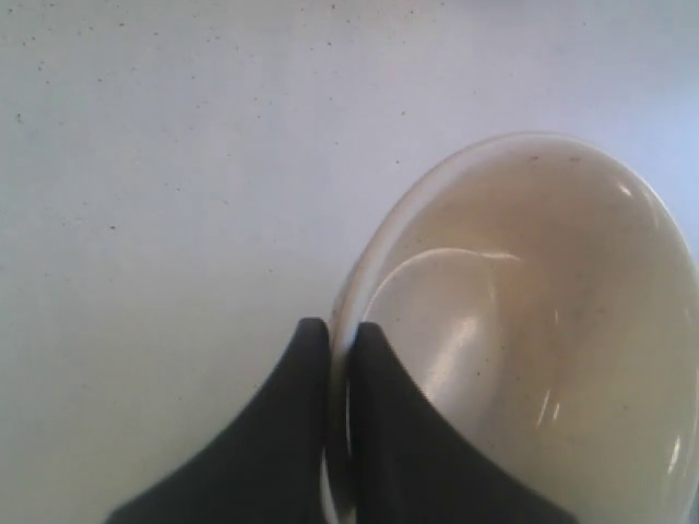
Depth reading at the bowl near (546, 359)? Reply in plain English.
The z-distance from the camera to the bowl near (546, 359) is 170 mm.

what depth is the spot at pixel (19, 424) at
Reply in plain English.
Relative to the camera, the spot at pixel (19, 424) sits at a depth of 159 mm.

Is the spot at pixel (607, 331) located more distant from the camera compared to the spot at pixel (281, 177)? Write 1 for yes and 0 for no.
0

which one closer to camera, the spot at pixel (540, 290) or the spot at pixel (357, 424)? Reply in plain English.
In this photo, of the spot at pixel (540, 290) and the spot at pixel (357, 424), the one closer to the camera is the spot at pixel (357, 424).

